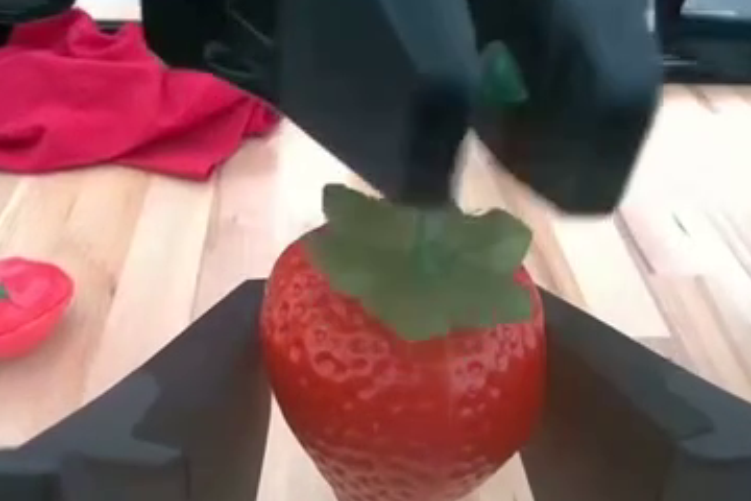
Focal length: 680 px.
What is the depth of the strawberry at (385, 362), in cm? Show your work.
True span ≈ 3.6 cm
Edges: (262, 343), (545, 387)
Span in pixels = √((545 - 262)² + (387 - 343)²) = 286 px
Depth = focal length × true span / span in pixels = 680 × 3.6 / 286 = 8.6 cm
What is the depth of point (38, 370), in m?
0.348
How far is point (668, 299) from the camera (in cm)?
40.3
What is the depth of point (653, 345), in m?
0.375
